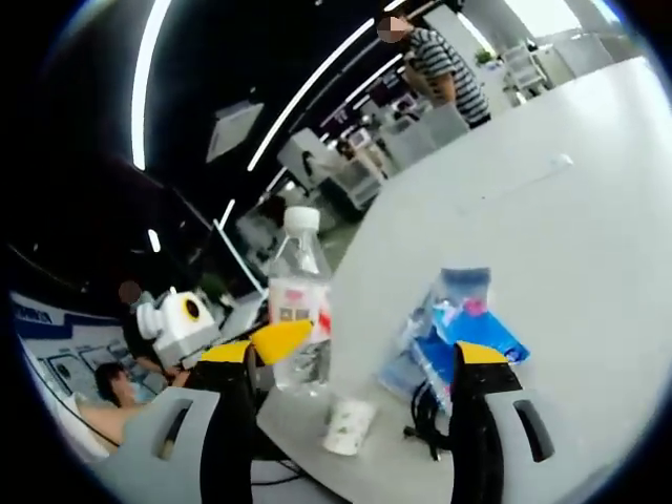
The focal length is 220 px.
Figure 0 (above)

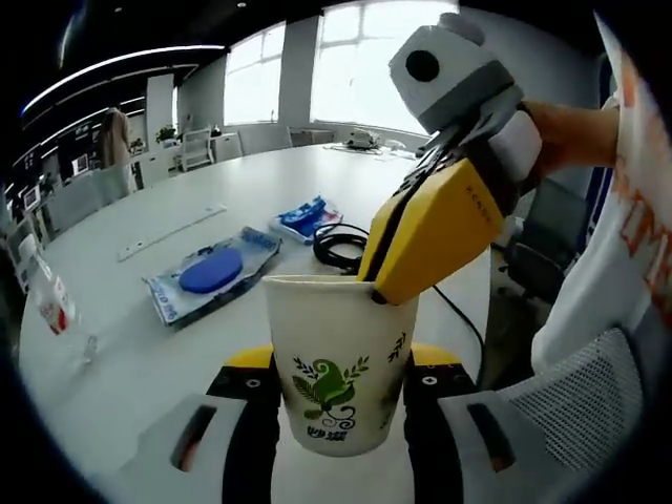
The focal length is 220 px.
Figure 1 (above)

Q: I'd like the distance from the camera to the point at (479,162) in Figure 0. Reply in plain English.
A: About 0.55 m.
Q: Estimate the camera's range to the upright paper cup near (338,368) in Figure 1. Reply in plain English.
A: Close to 0.07 m.
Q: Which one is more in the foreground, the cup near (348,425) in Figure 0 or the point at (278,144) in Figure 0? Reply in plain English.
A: The cup near (348,425) in Figure 0, I think.
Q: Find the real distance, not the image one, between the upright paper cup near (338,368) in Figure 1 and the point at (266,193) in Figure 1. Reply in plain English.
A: Around 0.57 m.
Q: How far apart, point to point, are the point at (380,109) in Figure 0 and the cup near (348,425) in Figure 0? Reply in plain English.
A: Somewhere around 3.59 m.
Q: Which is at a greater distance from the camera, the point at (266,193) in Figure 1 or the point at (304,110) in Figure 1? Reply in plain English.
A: I think the point at (304,110) in Figure 1.
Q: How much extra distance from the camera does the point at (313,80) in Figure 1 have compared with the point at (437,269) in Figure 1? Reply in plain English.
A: Around 2.15 m, I think.
